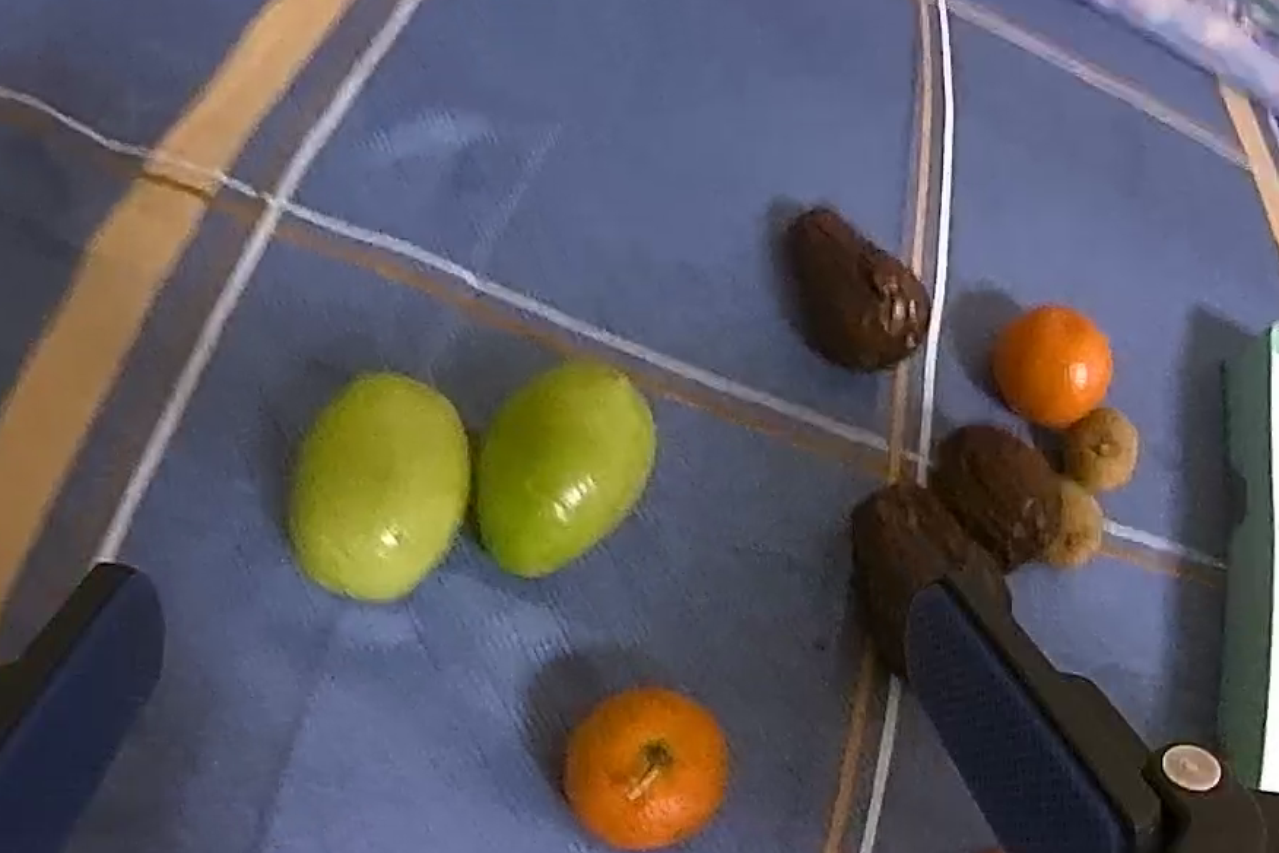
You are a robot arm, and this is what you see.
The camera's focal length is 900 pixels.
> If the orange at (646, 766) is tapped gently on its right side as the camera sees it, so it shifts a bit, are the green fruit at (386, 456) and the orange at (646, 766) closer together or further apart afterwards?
Closer together.
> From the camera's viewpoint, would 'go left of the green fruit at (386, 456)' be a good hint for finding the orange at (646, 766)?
No.
